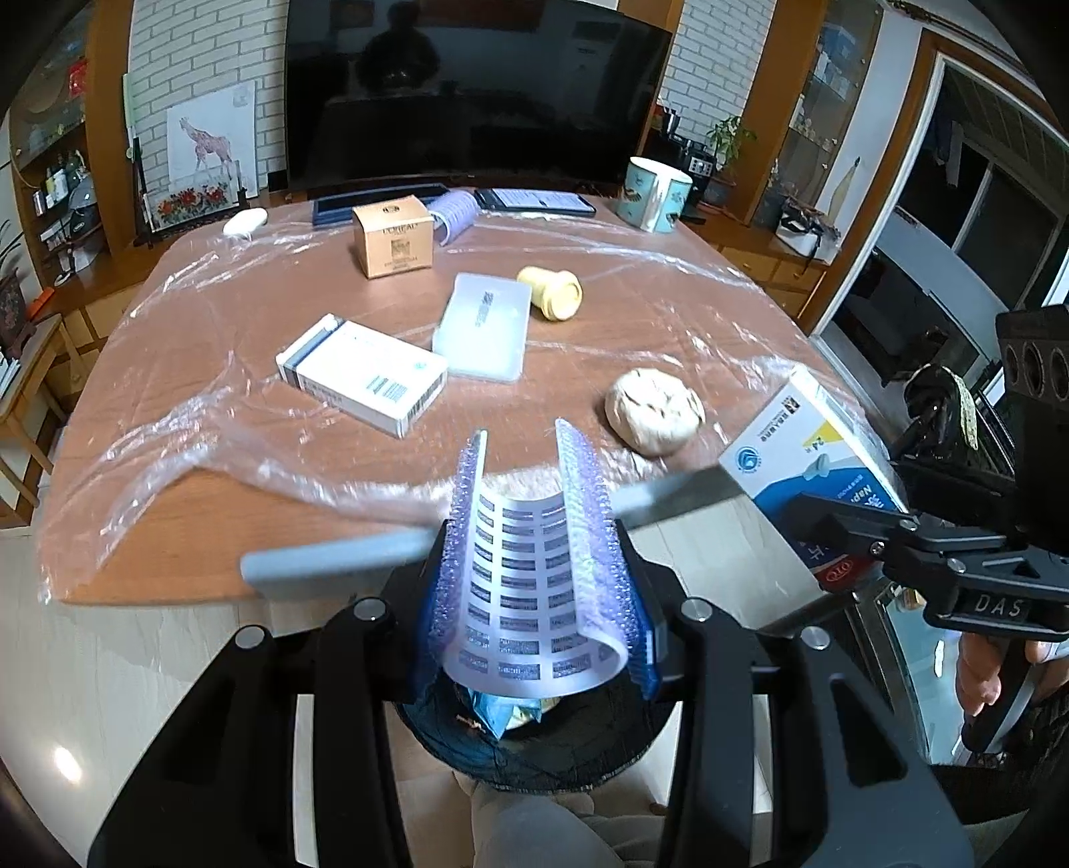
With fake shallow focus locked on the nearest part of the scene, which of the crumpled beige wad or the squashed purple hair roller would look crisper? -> the squashed purple hair roller
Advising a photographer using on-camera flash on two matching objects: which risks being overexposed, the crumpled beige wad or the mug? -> the crumpled beige wad
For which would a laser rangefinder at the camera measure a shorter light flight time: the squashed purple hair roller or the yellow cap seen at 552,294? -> the squashed purple hair roller
